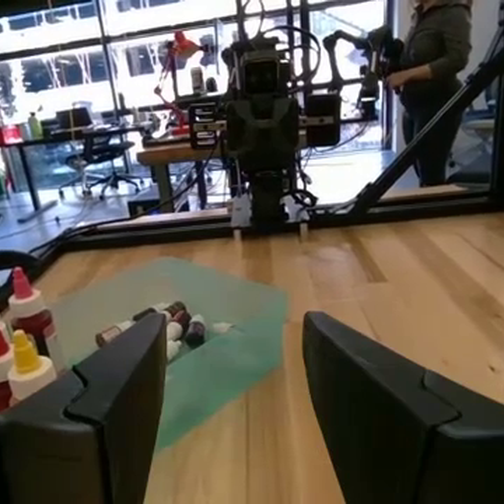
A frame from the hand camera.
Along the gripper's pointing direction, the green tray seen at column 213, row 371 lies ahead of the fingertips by 200 millimetres.
